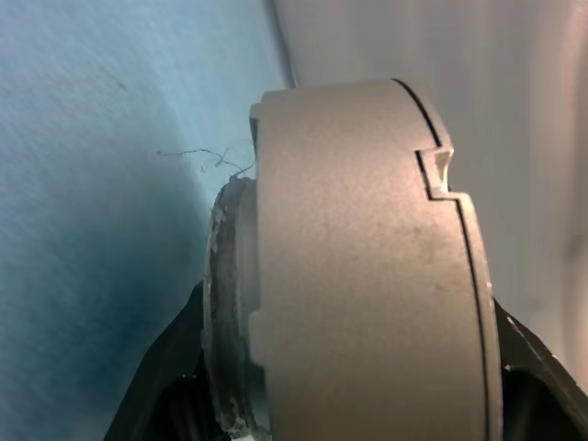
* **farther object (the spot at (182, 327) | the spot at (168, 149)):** The spot at (168, 149)
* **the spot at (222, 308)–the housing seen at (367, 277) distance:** 2.8 centimetres
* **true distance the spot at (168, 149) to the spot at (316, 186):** 9.1 centimetres
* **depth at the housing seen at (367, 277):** 5.8 centimetres
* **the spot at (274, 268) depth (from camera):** 5.8 centimetres
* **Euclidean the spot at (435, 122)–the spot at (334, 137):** 2.0 centimetres
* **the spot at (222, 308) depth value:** 6.8 centimetres
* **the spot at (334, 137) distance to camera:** 6.6 centimetres
